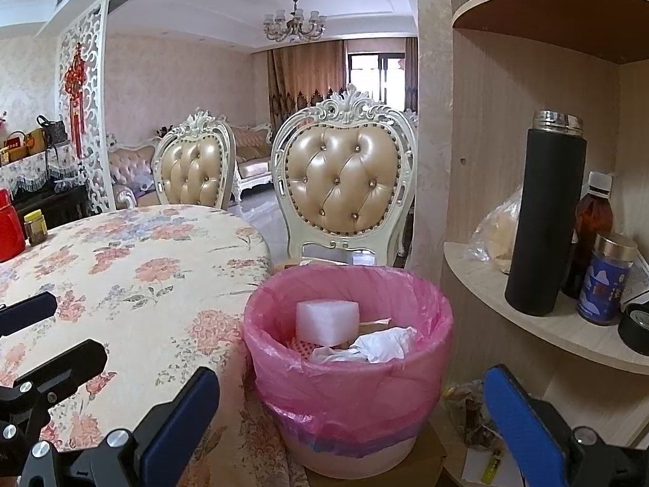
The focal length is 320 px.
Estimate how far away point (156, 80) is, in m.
2.949
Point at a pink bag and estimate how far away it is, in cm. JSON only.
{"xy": [340, 409], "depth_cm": 27.0}
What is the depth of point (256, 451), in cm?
33.4
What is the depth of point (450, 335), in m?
0.313
